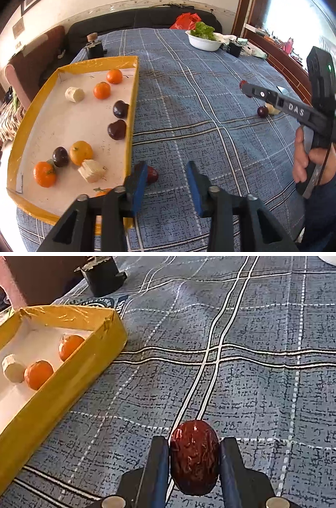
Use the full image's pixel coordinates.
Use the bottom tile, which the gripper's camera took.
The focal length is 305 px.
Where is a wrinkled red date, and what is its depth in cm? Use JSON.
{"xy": [194, 457], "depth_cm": 11.3}
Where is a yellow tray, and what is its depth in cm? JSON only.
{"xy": [56, 392], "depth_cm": 26.3}
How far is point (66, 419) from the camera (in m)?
0.27
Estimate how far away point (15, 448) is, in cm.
22.9
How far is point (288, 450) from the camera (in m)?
0.18
